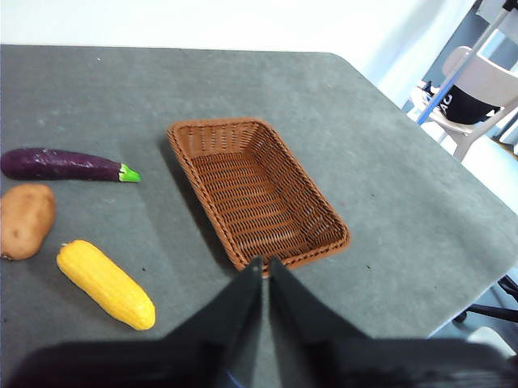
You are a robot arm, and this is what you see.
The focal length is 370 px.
Q: Which side of the image has the potato in it, right or left?
A) left
B) right
A: A
Q: Would it be wrong to say the gripper is to the right of the potato in the wrist camera image?
A) no
B) yes
A: A
